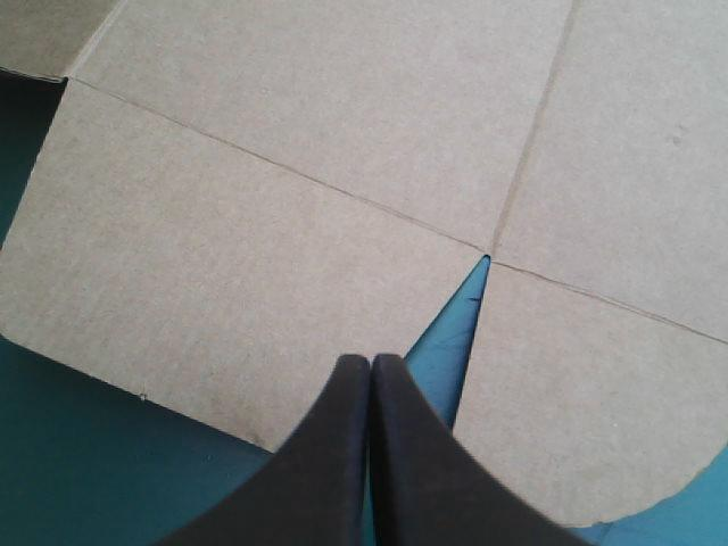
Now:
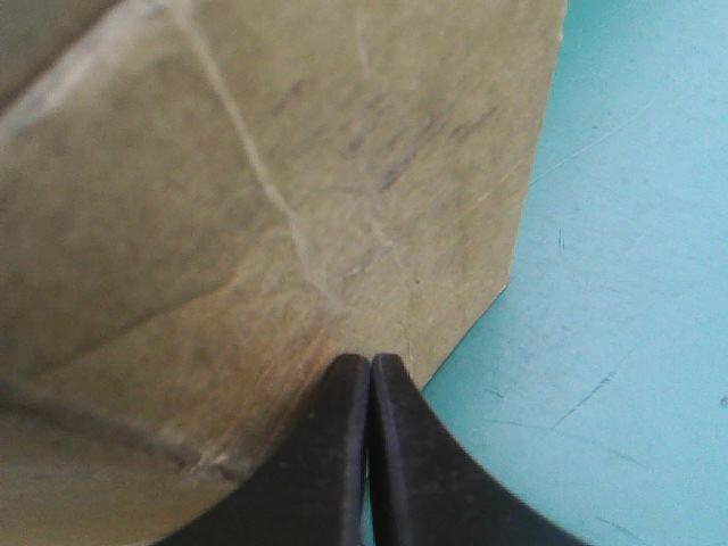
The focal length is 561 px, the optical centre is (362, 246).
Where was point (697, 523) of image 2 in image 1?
[629, 53]
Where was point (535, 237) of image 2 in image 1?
out of view
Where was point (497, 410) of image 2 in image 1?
[481, 20]
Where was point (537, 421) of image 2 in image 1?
[510, 21]
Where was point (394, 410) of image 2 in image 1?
on the gripper
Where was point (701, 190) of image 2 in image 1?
out of view
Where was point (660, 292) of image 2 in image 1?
out of view
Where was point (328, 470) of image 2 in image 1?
on the gripper
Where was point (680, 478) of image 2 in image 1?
[612, 32]
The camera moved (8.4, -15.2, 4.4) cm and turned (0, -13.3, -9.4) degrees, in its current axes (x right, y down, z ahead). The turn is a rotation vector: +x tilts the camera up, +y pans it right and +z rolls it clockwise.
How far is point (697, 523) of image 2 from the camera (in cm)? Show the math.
Same point in image 1: (629, 53)
Lens distortion: small
Corrected for the turn = (629, 53) rotated by (0, 13.3, 9.4) degrees = (847, 87)
Parallax in y = 87 − 523 = -436 px
Pixels from centre = 87 − 246 = -159 px
Depth = (focal length × move down − pixels from centre × move ahead) / parallax = (561 × (-15.2) − (-159) × 4.4) / (-436) = (-8527.2 − (-699.6)) / (-436) = -7827.6 / (-436) = 18.0 cm
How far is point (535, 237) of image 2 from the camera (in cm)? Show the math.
Same point in image 1: out of view, so can't triangulate
Depth ≈ 22.9 cm
